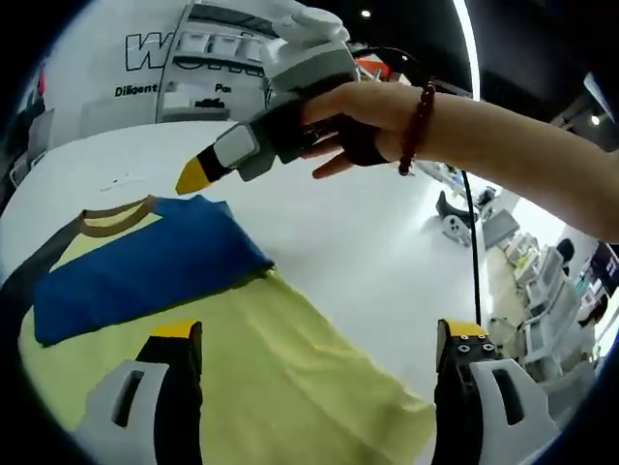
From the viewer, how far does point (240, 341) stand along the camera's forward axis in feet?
0.458

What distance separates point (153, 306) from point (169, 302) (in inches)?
0.66

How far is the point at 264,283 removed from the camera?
0.196m

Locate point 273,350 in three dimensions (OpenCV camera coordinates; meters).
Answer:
(-0.033, 0.094, 0.144)

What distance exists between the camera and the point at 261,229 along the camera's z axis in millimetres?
265

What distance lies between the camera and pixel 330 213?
0.359 metres

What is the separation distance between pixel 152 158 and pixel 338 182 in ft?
1.522

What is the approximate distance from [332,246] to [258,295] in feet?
0.435

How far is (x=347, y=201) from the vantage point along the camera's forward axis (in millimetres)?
423

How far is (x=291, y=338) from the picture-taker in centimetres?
15.8

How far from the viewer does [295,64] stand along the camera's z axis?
108 millimetres

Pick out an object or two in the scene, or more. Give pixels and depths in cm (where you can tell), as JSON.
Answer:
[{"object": "yellow garment", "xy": [280, 368], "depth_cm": 13.3}, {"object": "blue sleeve", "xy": [145, 266], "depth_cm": 15.0}, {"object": "black cable", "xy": [475, 263]}, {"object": "brown collar", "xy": [117, 215]}, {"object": "white table", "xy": [368, 242], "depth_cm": 31.9}]

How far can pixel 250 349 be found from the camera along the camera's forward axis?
0.137 m

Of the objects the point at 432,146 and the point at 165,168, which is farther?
the point at 165,168

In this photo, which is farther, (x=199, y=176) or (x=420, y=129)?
(x=199, y=176)

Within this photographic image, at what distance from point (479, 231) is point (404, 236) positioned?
25.38 inches

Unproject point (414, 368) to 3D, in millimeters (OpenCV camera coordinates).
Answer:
(101, 137, 156)

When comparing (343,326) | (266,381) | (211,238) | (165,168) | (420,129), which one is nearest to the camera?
(420,129)
